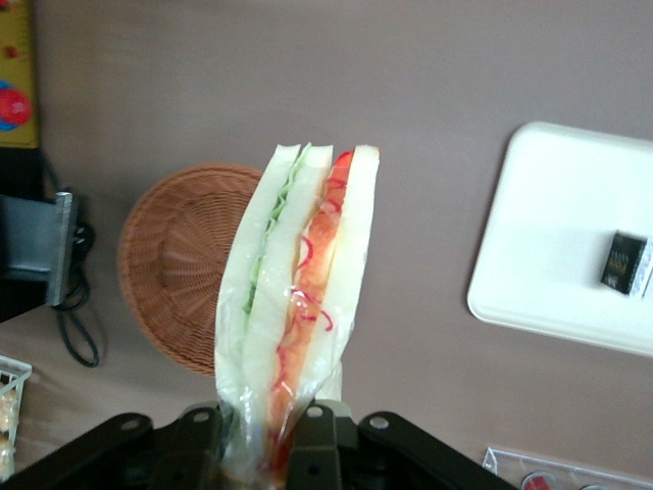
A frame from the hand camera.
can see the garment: false
sandwich position in the image: (x=301, y=287)
basket position in the image: (x=178, y=266)
